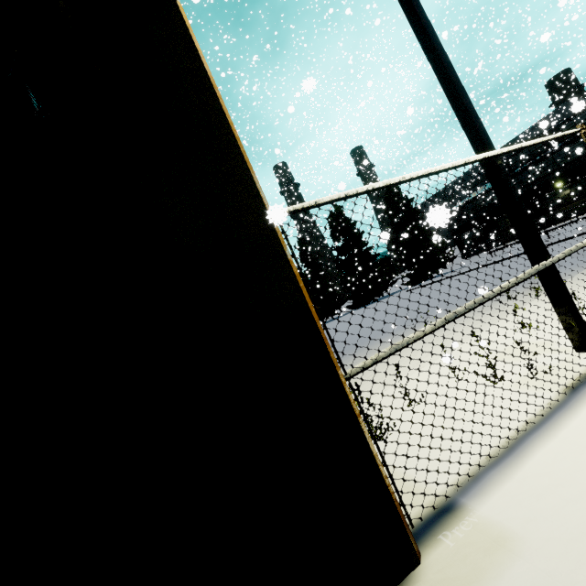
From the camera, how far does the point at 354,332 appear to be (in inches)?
671

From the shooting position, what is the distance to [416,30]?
4.52 m

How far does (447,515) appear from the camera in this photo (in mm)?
2422

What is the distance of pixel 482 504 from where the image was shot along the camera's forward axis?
240cm

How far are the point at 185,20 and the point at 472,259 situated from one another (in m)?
48.1

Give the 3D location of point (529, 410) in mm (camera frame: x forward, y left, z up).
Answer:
(3311, -2674, -1329)

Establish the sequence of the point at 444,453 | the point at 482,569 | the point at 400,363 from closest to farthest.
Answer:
the point at 482,569 < the point at 444,453 < the point at 400,363

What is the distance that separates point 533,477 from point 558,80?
103 m

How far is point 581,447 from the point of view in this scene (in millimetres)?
2533

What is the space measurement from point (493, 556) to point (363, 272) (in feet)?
123

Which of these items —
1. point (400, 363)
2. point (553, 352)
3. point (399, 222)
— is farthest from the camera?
point (399, 222)

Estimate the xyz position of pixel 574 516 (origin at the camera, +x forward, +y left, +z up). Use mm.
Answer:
(2006, -1928, -1533)

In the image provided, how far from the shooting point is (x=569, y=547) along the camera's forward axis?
185 centimetres

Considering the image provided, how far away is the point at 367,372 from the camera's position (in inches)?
319

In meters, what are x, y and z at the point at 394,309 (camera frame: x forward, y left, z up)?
(20.47, -7.07, -1.12)

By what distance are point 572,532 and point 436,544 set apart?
88 cm

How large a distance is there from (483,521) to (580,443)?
1.19 meters

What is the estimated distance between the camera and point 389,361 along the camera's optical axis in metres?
8.24

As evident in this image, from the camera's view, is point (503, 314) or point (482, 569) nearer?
point (482, 569)

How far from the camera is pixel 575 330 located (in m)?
4.05

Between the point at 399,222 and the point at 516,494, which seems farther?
the point at 399,222

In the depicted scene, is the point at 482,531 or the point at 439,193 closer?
the point at 482,531

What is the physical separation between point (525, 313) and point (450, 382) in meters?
3.48
